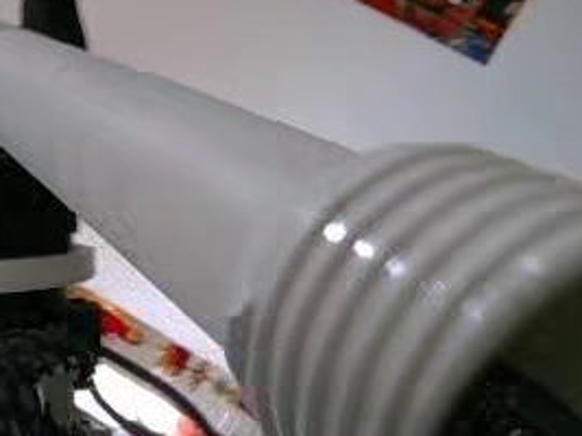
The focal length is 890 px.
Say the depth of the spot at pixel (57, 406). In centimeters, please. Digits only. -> 8.7
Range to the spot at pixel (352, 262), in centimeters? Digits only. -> 8.1
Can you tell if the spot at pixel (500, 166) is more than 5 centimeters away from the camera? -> yep
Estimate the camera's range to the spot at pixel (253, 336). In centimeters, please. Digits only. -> 8.6
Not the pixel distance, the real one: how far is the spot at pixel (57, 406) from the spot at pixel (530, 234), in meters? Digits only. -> 0.047
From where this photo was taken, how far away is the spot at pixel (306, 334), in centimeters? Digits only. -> 8.1
